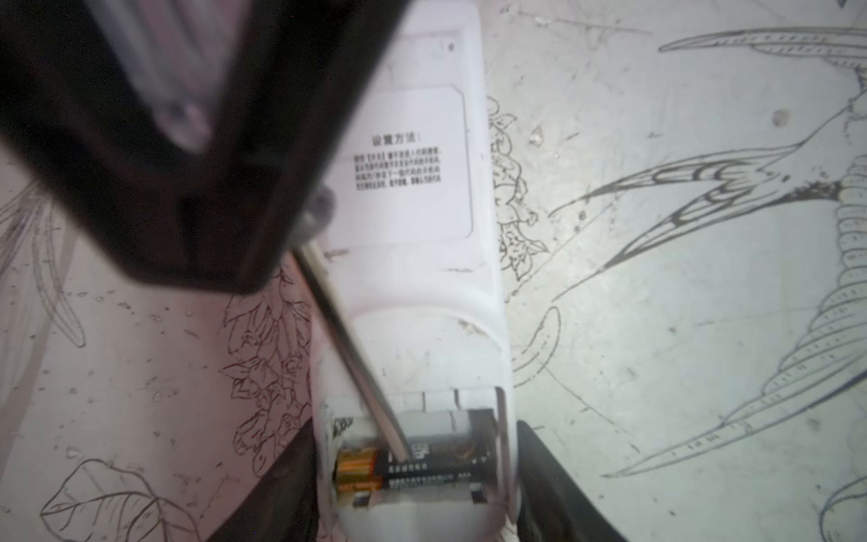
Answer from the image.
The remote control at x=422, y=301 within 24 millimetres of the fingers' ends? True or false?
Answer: False.
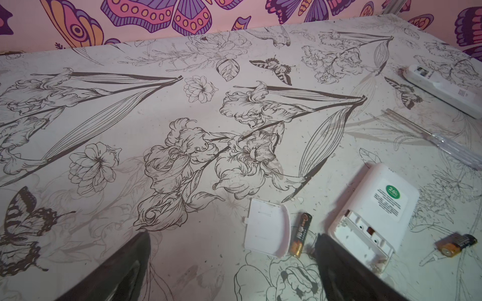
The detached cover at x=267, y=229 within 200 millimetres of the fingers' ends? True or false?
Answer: True.
